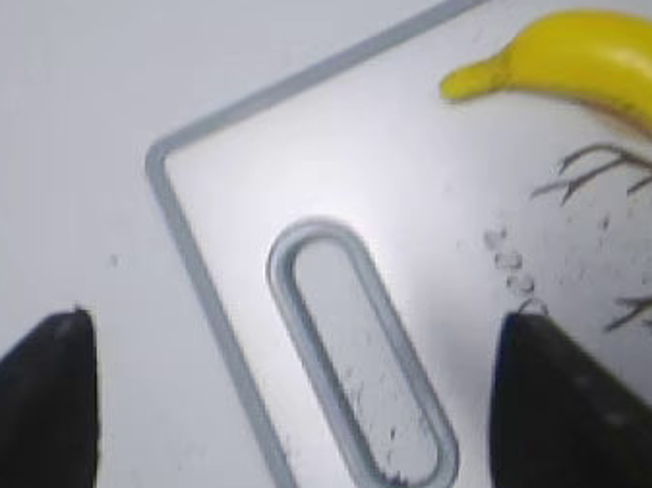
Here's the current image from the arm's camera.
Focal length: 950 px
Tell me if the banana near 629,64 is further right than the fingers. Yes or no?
Yes.
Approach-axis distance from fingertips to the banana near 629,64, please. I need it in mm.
It's 204 millimetres.
